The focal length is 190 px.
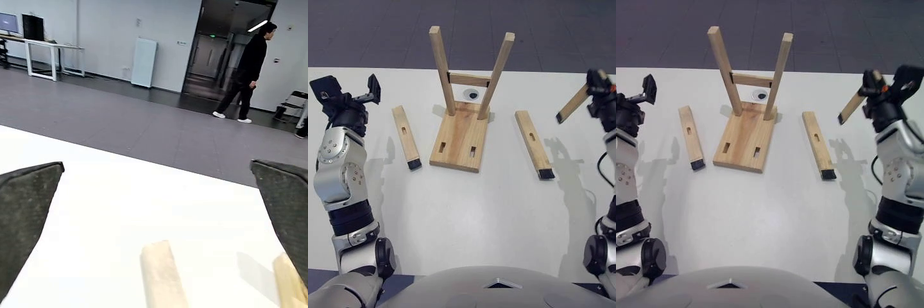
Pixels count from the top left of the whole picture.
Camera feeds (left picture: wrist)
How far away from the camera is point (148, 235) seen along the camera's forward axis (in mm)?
285

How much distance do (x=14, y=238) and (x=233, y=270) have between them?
269 mm

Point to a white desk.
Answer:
[52, 46]

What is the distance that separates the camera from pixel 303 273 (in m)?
0.06

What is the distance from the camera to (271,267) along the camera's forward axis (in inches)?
10.14

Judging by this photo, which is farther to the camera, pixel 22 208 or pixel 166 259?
pixel 166 259

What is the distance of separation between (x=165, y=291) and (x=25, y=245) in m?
0.18

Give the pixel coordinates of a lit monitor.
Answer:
[6, 23]

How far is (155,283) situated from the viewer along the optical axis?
0.679 ft

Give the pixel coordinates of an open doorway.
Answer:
(213, 49)

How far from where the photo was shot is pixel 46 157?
0.44 meters

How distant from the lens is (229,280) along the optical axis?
0.23 meters

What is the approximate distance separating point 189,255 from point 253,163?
8.65 inches

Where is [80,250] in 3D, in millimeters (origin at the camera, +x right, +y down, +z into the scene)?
(-92, 122, 251)

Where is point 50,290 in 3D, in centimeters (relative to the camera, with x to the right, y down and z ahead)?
(-10.6, 14.1, 20.3)

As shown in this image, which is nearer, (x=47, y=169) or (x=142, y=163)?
(x=47, y=169)

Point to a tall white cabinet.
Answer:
[144,62]

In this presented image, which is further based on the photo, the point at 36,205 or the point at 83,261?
the point at 83,261

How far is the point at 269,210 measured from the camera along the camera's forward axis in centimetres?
7.8

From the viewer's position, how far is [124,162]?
465 mm
